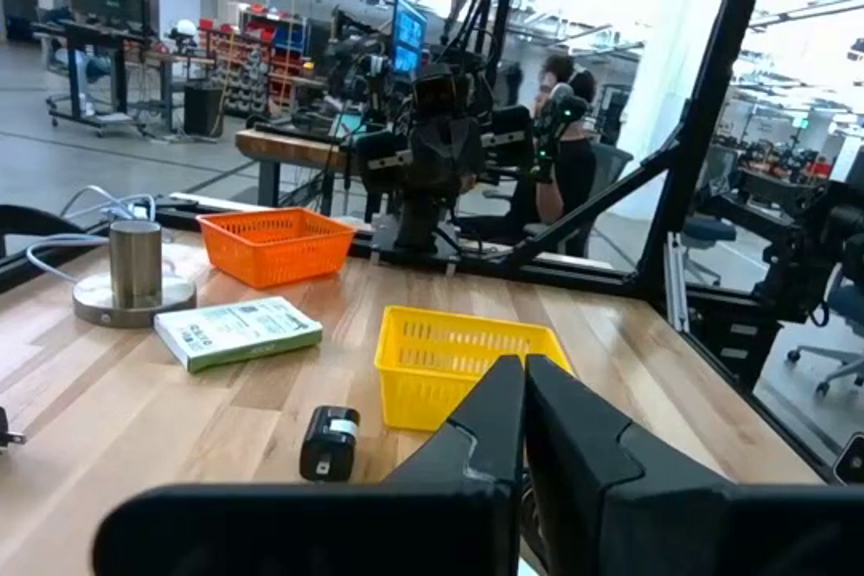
Prompt: What's the hand-relative offset to the white sticker at [341, 424]?
A: 105 mm right, 143 mm down, 194 mm forward
B: 105 mm left, 143 mm up, 194 mm forward
C: 105 mm left, 143 mm down, 194 mm forward
D: 105 mm right, 143 mm up, 194 mm forward
Response: C

Prompt: In this wrist-cam shot, is the small yellow bin at [440, 349] on the left or the right side of the fingers?
A: right
B: left
Response: B

Prompt: how far do I still have to push forward to be even with the small yellow bin at [440, 349]
A: 203 mm
B: 343 mm
C: 580 mm
Response: B

